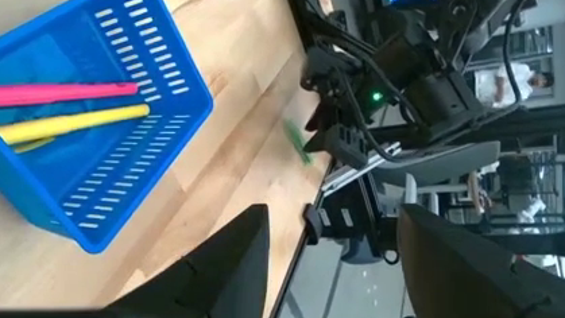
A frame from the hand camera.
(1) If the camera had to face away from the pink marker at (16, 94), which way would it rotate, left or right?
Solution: right
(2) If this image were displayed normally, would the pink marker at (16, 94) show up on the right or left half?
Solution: left
